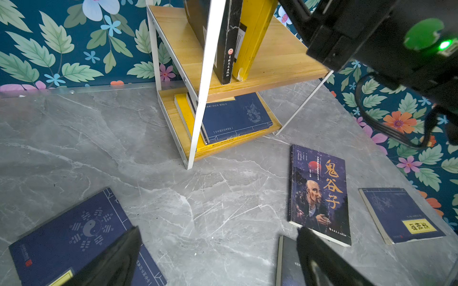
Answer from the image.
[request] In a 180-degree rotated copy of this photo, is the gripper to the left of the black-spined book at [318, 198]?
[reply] No
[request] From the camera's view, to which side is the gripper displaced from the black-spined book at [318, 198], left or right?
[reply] Left
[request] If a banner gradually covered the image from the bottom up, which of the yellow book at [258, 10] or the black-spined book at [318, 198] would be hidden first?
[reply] The black-spined book
